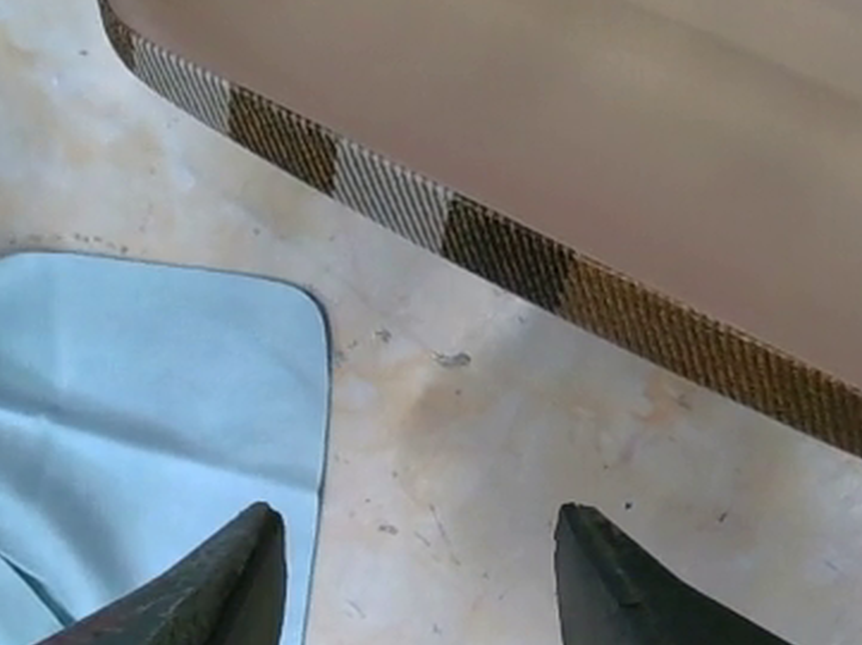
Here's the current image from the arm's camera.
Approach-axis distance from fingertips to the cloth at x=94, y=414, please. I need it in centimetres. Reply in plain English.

The approach-axis offset between the TCP and the cloth at x=94, y=414 is 5cm.

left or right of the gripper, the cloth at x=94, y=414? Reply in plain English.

In the photo, the cloth at x=94, y=414 is found to the left of the gripper.

